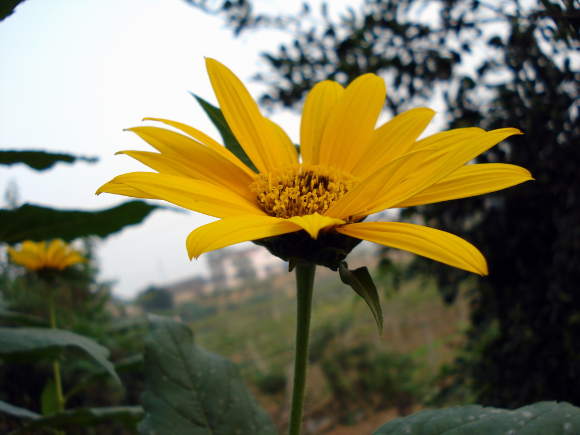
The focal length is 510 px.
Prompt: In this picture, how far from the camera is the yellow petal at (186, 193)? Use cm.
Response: The depth is 8.9 centimetres.

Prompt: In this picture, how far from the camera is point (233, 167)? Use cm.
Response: The depth is 11.3 centimetres.

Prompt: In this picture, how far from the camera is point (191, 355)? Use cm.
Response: The depth is 12.0 centimetres.

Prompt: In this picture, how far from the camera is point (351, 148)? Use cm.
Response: The depth is 12.4 centimetres.

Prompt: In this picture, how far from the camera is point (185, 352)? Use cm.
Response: The depth is 12.0 centimetres.

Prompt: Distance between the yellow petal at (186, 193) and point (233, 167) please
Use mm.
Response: Best guess: 26 millimetres.

